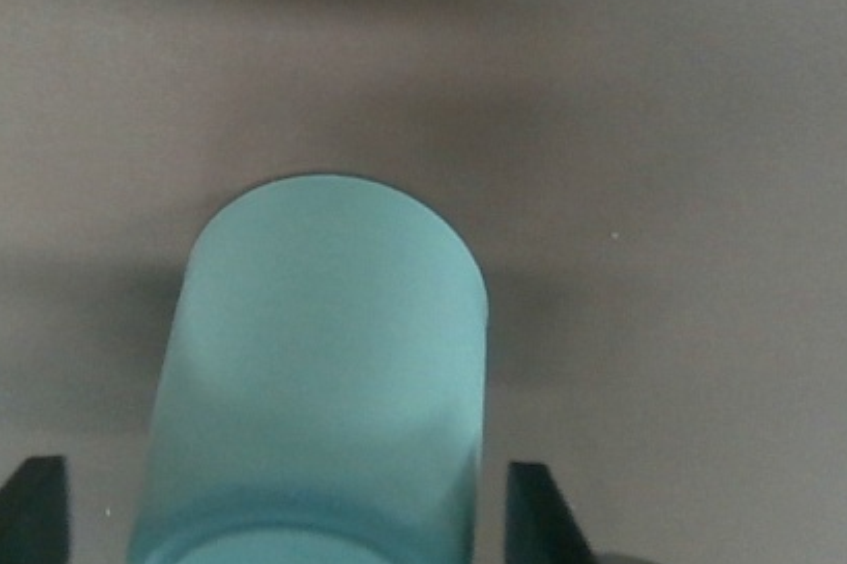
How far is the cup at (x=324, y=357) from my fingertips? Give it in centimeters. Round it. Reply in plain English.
I estimate 4 cm.
